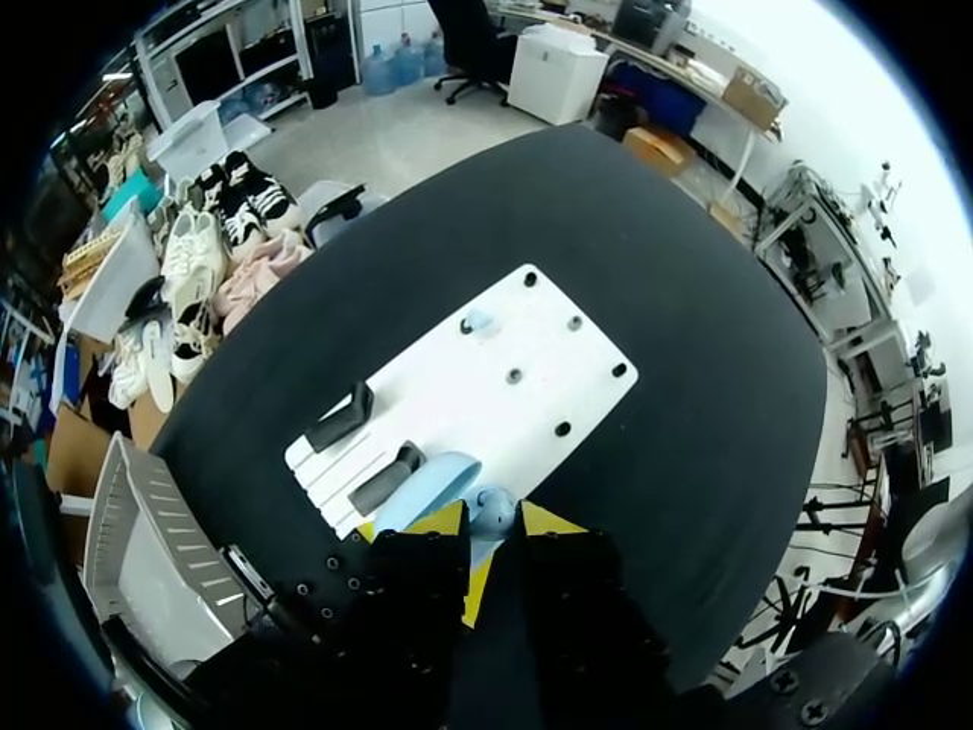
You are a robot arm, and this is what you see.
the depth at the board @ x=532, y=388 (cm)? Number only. 27.4
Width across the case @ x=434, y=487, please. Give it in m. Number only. 0.015
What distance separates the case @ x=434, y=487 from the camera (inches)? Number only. 3.8
